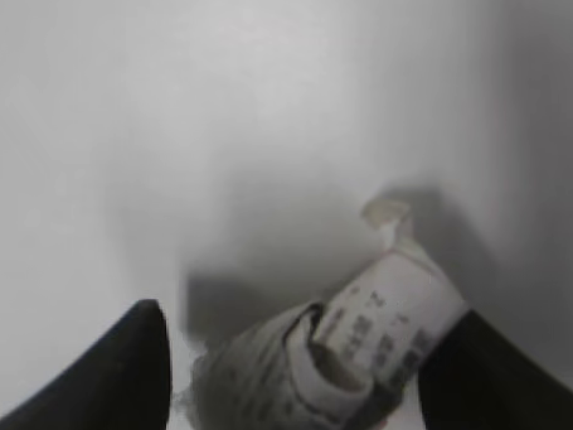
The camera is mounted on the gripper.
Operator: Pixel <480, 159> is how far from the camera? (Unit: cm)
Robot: 11.2 cm
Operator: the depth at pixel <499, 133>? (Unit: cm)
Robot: 11.0 cm
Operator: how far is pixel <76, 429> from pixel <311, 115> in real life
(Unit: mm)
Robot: 66 mm
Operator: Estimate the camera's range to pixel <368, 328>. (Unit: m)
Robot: 0.092 m
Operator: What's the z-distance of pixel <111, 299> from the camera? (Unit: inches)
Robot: 5.2 in
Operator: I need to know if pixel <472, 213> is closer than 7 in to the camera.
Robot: yes
